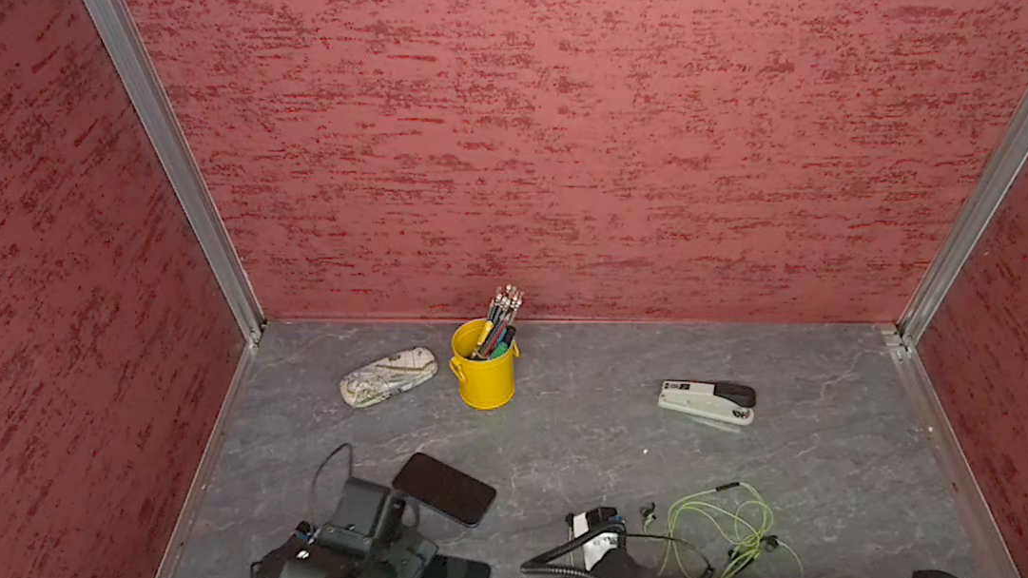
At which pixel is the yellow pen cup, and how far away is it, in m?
(485, 384), 1.086 m
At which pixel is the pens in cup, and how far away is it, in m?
(495, 337), 1.049 m
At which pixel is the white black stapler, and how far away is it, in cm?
(717, 401), 108.8 cm
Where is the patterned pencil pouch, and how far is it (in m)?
(397, 371), 1.126 m
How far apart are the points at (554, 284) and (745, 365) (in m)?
0.36
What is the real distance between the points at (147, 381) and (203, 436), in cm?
18.8
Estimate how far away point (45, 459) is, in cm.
76.4
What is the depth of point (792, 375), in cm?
117.2
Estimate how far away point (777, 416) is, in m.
1.11
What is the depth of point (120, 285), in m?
0.90
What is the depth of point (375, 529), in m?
0.67
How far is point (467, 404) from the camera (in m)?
1.12
